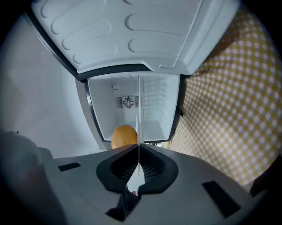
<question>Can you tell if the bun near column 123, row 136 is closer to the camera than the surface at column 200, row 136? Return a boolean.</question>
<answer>True</answer>
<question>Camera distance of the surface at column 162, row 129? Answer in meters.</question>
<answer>Roughly 0.444 meters</answer>
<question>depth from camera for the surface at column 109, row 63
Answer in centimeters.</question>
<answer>Roughly 16.8 centimeters</answer>
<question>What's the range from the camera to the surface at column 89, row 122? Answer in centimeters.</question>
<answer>Roughly 133.9 centimeters</answer>
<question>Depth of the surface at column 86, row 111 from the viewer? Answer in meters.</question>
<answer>Roughly 1.246 meters</answer>
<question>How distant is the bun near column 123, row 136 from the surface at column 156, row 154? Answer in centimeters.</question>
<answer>Roughly 8.5 centimeters</answer>
